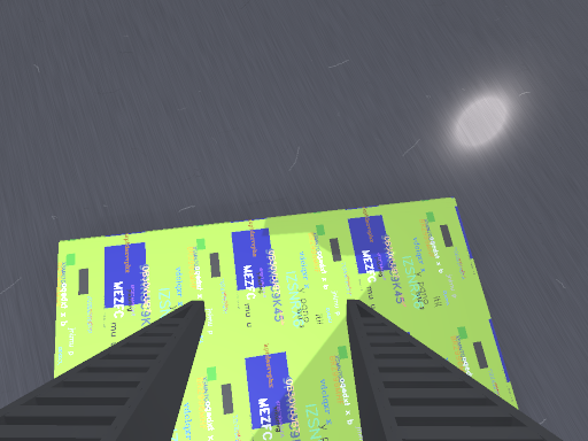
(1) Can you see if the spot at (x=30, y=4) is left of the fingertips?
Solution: yes
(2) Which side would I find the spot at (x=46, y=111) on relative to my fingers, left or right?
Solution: left
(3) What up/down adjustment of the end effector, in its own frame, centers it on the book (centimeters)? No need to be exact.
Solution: down: 5 centimeters
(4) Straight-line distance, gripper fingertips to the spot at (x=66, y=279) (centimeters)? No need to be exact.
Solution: ~14 centimeters
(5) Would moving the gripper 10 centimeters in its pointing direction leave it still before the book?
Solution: no
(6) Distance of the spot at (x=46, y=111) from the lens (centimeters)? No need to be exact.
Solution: ~28 centimeters
